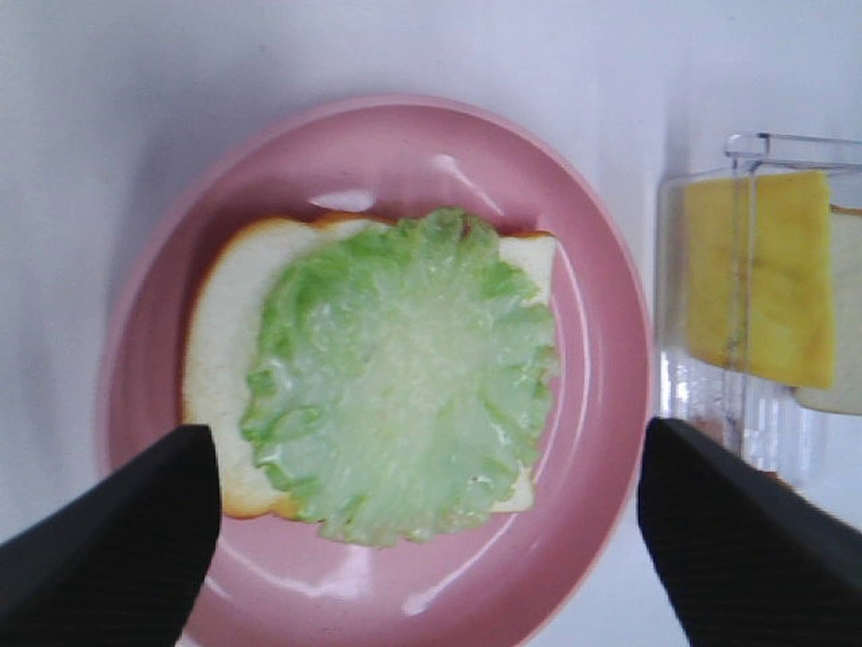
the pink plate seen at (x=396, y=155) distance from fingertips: 13.8 centimetres
